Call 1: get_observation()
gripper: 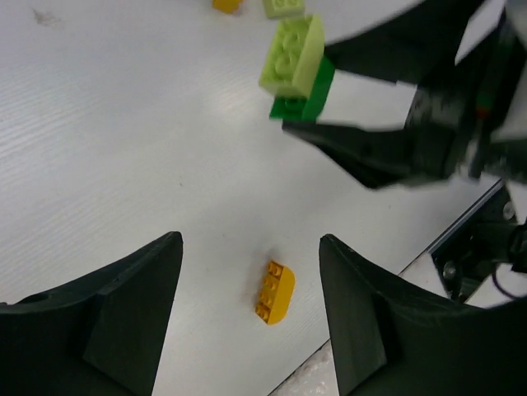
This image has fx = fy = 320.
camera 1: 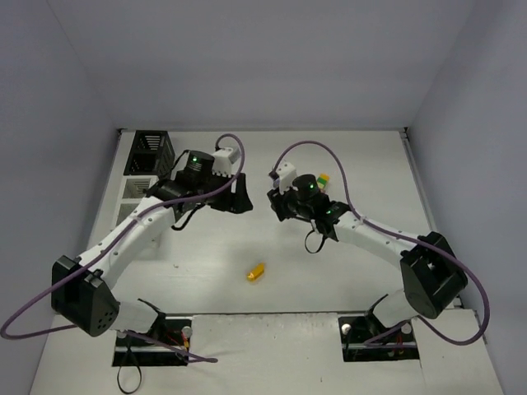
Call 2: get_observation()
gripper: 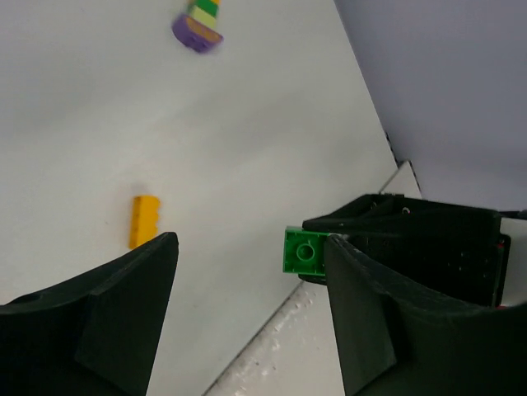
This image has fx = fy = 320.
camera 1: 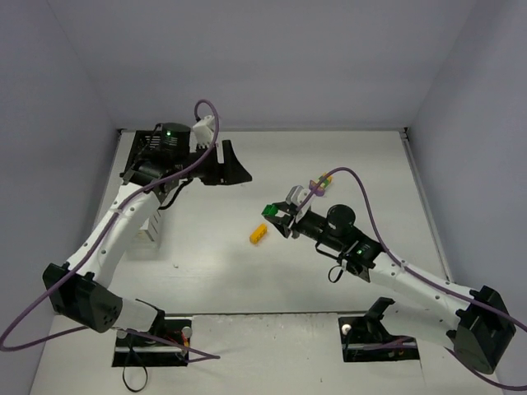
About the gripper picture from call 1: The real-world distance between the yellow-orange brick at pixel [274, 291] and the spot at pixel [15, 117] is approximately 28.2 centimeters.
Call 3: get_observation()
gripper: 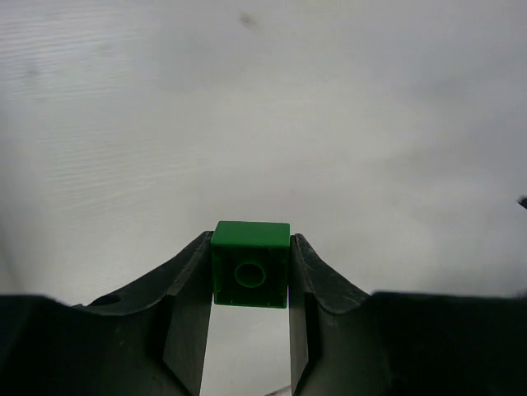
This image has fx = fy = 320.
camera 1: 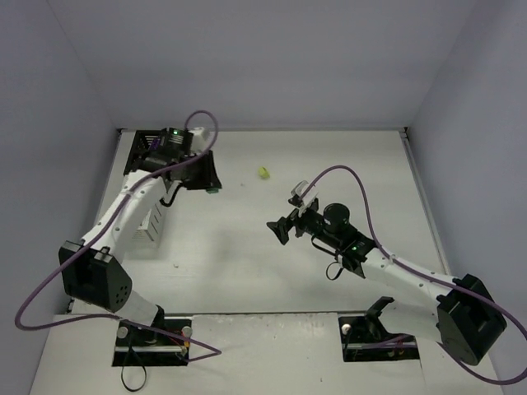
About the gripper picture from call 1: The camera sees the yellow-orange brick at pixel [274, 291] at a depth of 34.1 centimeters.
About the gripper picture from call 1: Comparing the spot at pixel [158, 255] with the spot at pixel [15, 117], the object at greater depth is the spot at pixel [15, 117].
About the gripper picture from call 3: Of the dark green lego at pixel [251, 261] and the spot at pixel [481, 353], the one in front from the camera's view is the spot at pixel [481, 353].
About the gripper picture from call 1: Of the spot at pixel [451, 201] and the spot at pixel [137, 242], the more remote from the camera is the spot at pixel [451, 201].
